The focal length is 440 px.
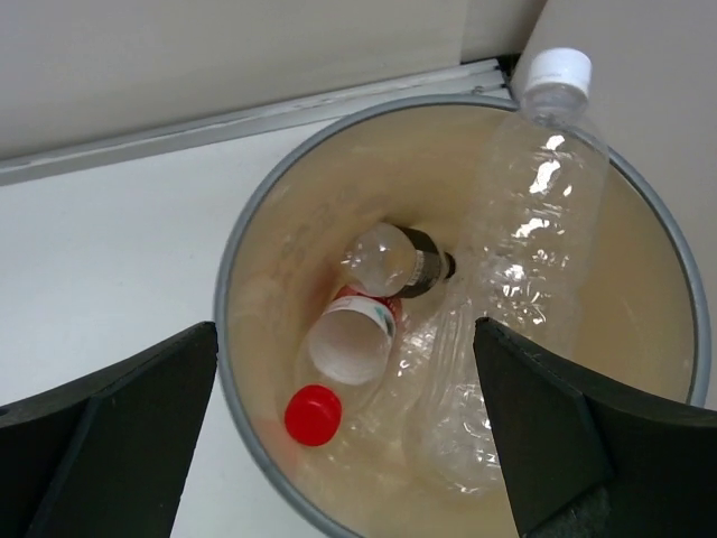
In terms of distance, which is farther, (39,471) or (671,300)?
(671,300)

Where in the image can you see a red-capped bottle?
(312, 416)

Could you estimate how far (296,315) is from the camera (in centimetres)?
35.1

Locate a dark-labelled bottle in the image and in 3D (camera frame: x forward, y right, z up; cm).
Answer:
(417, 268), at (35.3, 4.5, 0.3)

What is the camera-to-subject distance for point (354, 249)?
356 mm

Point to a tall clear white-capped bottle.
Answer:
(540,214)

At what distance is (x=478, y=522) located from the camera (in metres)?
0.237

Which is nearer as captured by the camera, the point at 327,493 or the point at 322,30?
the point at 327,493

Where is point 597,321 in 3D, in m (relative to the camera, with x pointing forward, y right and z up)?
(0.280, 0.151, -0.031)

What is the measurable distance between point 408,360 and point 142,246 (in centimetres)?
33.1

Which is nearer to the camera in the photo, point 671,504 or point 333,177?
point 671,504

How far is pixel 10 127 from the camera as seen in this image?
0.533m

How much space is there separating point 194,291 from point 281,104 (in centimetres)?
26.4

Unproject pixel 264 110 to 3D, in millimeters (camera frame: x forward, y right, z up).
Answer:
(568, -123, 208)

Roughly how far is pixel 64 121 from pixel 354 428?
50.5 centimetres

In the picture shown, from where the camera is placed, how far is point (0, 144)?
555 millimetres

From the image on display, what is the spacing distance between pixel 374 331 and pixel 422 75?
1.278ft

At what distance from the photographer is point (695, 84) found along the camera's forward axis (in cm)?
33.3

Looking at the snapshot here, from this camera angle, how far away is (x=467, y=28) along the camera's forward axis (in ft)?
1.732

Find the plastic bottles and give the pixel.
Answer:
(448,371)

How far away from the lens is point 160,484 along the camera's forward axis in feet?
0.348
